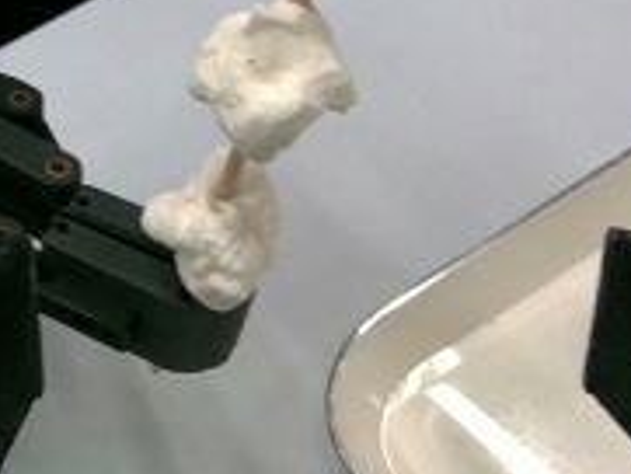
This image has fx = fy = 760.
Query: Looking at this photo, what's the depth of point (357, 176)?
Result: 25 cm
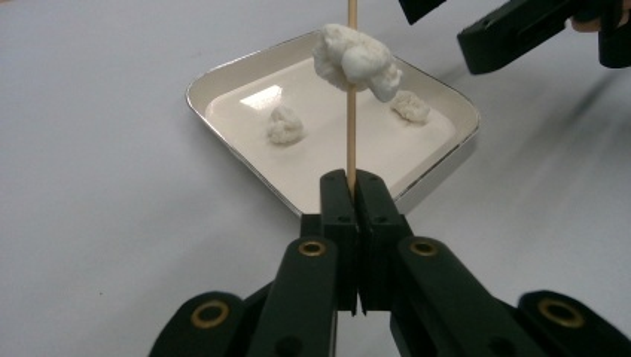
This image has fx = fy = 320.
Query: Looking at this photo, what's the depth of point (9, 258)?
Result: 14 cm
